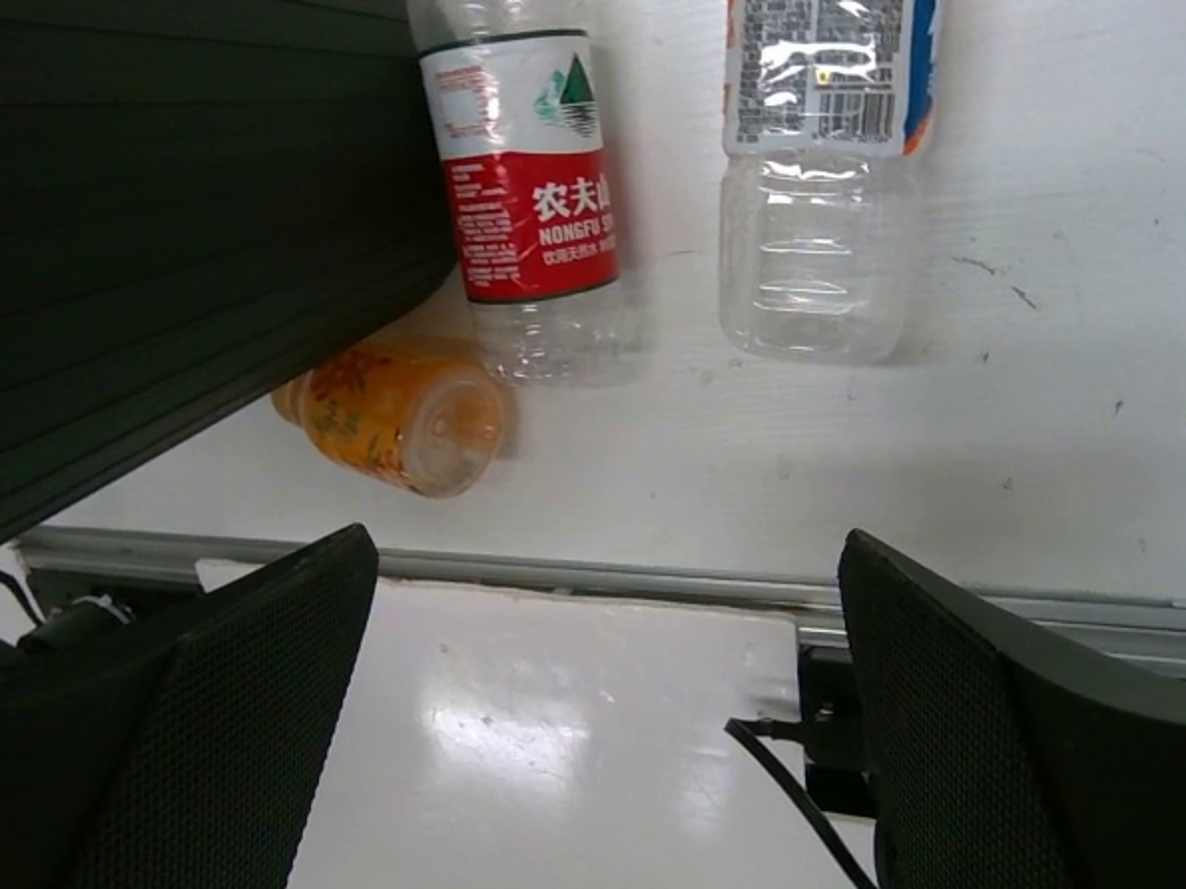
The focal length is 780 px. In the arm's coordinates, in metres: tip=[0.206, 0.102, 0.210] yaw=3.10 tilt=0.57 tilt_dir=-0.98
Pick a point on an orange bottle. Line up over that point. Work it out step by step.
Orange bottle: at (401, 411)
Where the gripper would land: (766, 343)
Gap right in the picture ≈ -0.149 m
Gap up in the picture ≈ -0.045 m
Picture right, in the arm's axes = (cos(yaw), sin(yaw)) = (cos(3.10), sin(3.10)) = (-0.999, 0.042)
Picture up, in the arm's axes = (-sin(yaw), cos(yaw)) = (-0.042, -0.999)
Move = gap right × picture right + gap up × picture up = -0.149 × (-0.999, 0.042) + (-0.045) × (-0.042, -0.999) = (0.151, 0.039) m
Goal = tip + move = (0.206, 0.102) + (0.151, 0.039) = (0.357, 0.141) m
Length of the move = √(0.151² + 0.039²) = 0.156 m
Lined up before the move (within 0.02 m)? 0.156 ≥ 0.02, so no
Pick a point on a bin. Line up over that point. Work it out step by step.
Bin: at (202, 202)
Where the gripper would land: (766, 343)
Gap right in the picture ≈ -0.131 m
Gap up in the picture ≈ 0.052 m
Picture right, in the arm's axes = (cos(yaw), sin(yaw)) = (cos(3.10), sin(3.10)) = (-0.999, 0.042)
Picture up, in the arm's axes = (-sin(yaw), cos(yaw)) = (-0.042, -0.999)
Move = gap right × picture right + gap up × picture up = -0.131 × (-0.999, 0.042) + 0.052 × (-0.042, -0.999) = (0.129, -0.057) m
Goal = tip + move = (0.206, 0.102) + (0.129, -0.057) = (0.335, 0.045) m
Length of the move = √(0.129² + (-0.057)²) = 0.141 m
Lined up before the move (within 0.02 m)? 0.141 ≥ 0.02, so no
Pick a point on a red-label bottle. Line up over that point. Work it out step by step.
Red-label bottle: at (529, 162)
Where the gripper would land: (766, 343)
Gap right in the picture ≈ -0.088 m
Gap up in the picture ≈ 0.055 m
Picture right, in the arm's axes = (cos(yaw), sin(yaw)) = (cos(3.10), sin(3.10)) = (-0.999, 0.042)
Picture up, in the arm's axes = (-sin(yaw), cos(yaw)) = (-0.042, -0.999)
Move = gap right × picture right + gap up × picture up = -0.088 × (-0.999, 0.042) + 0.055 × (-0.042, -0.999) = (0.086, -0.059) m
Goal = tip + move = (0.206, 0.102) + (0.086, -0.059) = (0.292, 0.043) m
Length of the move = √(0.086² + (-0.059)²) = 0.104 m
Lined up before the move (within 0.02 m)? 0.104 ≥ 0.02, so no
